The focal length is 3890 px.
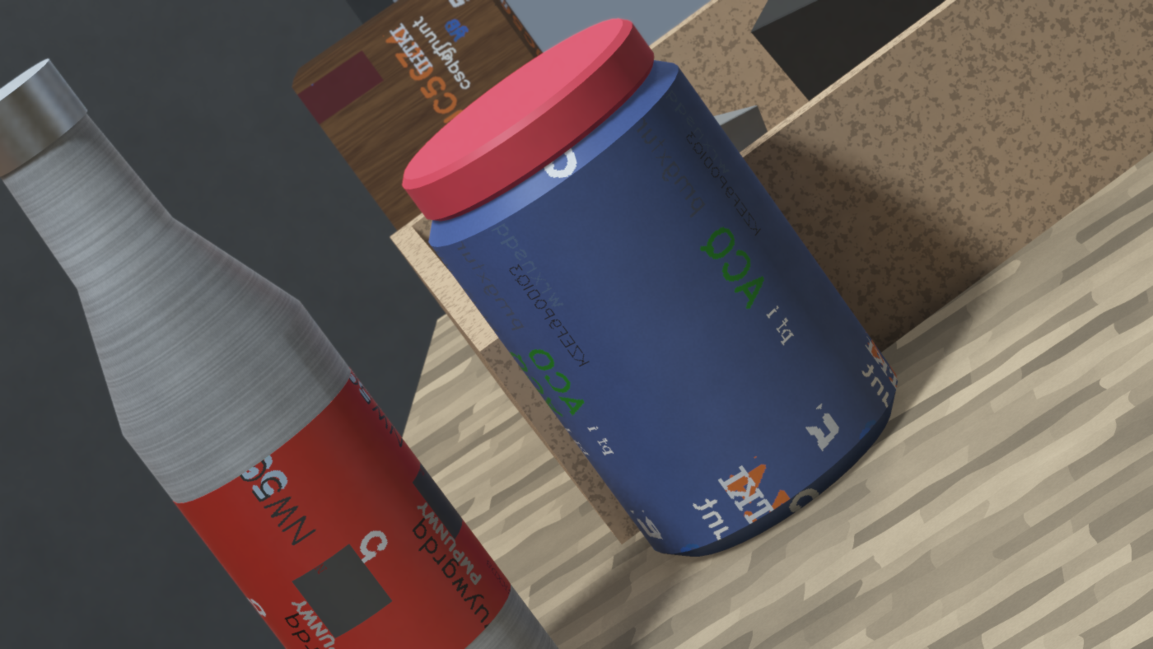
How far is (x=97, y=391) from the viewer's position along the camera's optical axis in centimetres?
346.6

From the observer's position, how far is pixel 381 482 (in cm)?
104.3

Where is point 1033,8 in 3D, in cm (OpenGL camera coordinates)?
(13.9, 9.6, -118.4)

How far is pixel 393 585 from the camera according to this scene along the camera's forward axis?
1.041 meters

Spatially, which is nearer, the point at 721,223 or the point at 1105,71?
the point at 721,223

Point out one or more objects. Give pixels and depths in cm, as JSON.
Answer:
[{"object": "jar", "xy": [652, 291], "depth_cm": 108.7}]

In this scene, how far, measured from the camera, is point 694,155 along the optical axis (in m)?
1.096

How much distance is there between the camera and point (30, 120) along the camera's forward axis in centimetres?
102.2

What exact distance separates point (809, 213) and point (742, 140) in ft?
0.506

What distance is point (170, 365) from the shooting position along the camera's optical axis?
3.370 ft

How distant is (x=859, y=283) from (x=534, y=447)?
204 millimetres

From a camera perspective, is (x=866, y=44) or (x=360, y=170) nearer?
(x=866, y=44)

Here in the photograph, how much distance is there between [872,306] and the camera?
1191 millimetres

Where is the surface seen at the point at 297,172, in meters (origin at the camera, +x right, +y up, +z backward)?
(-0.243, 0.133, -3.395)

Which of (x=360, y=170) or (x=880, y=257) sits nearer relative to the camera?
(x=880, y=257)

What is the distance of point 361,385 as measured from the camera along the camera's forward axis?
1.058 m

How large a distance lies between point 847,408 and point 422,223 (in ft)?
1.131

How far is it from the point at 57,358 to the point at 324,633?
96.30 inches
